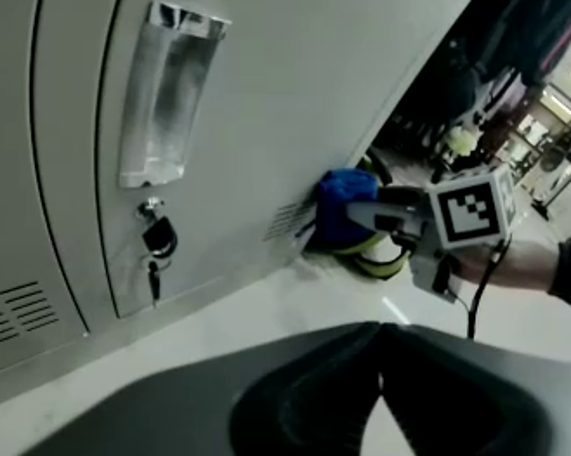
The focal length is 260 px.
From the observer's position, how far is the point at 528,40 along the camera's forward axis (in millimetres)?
465

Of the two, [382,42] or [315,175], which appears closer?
[382,42]

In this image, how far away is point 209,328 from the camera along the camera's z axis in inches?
14.19

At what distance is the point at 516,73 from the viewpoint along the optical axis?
600 mm

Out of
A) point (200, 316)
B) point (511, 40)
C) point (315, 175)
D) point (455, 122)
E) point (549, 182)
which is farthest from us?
point (549, 182)

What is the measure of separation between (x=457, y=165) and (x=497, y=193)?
933 millimetres

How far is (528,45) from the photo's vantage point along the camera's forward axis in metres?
0.48

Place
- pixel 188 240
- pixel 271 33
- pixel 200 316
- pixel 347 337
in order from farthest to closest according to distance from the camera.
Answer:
pixel 200 316, pixel 188 240, pixel 271 33, pixel 347 337

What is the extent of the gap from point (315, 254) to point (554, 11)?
107.8cm

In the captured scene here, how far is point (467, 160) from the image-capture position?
0.96m

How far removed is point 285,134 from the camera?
0.22m

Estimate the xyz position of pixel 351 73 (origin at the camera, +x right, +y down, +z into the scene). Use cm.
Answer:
(4.9, -13.3, 19.8)

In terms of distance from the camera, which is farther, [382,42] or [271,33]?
[382,42]

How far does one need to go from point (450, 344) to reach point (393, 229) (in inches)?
8.54

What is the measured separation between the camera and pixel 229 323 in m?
0.38

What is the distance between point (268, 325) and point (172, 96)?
1.090ft

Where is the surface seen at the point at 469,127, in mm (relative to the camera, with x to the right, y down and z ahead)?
(682, -392, 783)

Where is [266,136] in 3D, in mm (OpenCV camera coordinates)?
(-17, -72, 206)

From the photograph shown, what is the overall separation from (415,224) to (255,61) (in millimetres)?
212

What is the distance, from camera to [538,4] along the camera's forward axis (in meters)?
0.35

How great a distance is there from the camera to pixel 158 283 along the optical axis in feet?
0.65

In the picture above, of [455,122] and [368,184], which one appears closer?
[368,184]

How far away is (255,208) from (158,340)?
0.691 ft
